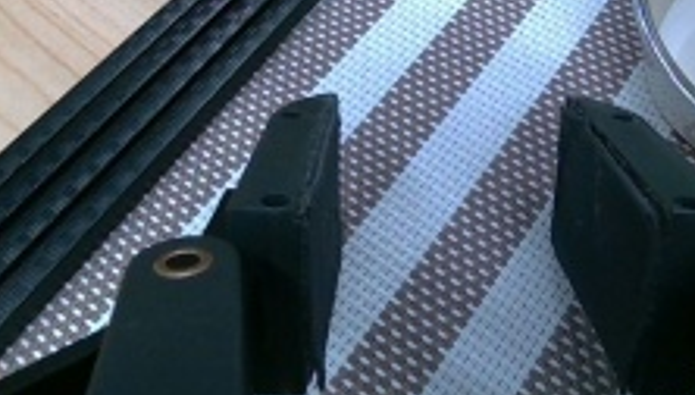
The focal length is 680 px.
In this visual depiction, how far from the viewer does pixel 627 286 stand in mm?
73

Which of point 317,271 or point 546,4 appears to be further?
point 546,4

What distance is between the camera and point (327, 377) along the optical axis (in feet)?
0.336

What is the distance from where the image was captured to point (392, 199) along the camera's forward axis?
0.372 feet

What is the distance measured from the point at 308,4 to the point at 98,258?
60 millimetres

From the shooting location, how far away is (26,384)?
65mm

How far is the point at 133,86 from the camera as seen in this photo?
0.401 feet

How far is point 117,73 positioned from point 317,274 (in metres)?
0.069

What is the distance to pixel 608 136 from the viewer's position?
79 millimetres

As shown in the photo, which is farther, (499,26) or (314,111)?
(499,26)

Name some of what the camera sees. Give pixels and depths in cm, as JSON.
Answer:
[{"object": "striped placemat", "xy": [468, 51], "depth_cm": 12.5}]

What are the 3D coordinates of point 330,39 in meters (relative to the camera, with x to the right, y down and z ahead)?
(-0.003, -0.030, 0.128)

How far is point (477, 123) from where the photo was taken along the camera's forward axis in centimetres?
11.8

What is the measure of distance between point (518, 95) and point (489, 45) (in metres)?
0.012

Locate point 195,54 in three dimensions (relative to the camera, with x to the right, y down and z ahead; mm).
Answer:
(-28, -26, 125)

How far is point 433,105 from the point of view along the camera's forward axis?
121 millimetres

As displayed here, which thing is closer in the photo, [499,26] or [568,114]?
[568,114]
